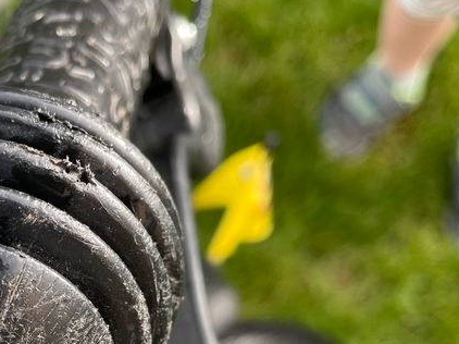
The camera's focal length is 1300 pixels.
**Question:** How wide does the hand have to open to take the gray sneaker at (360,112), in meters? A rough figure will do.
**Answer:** 0.06 meters

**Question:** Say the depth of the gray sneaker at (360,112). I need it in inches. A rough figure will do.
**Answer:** 50 inches

